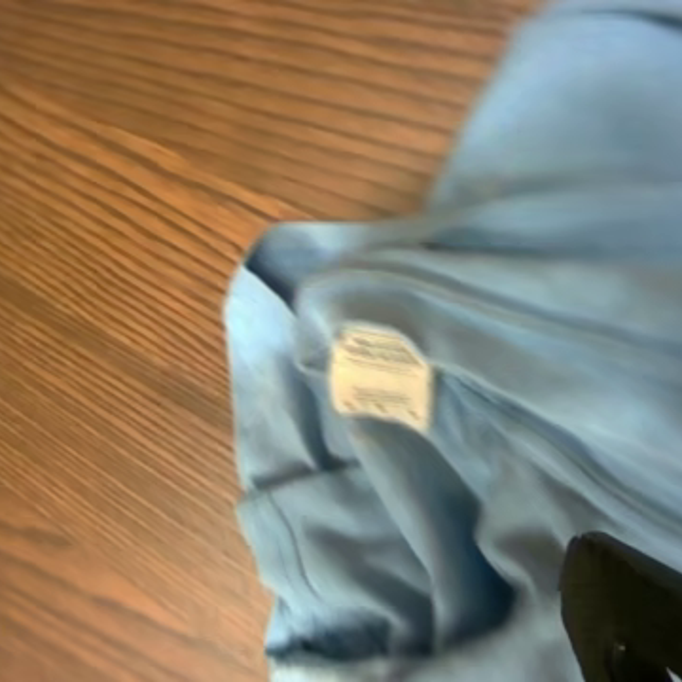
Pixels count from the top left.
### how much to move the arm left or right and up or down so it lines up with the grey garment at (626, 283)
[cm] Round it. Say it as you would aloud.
Right eight centimetres, then up two centimetres

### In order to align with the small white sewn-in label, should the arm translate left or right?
Right

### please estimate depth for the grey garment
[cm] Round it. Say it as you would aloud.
Fourteen centimetres

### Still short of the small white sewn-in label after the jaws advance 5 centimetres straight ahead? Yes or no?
Yes

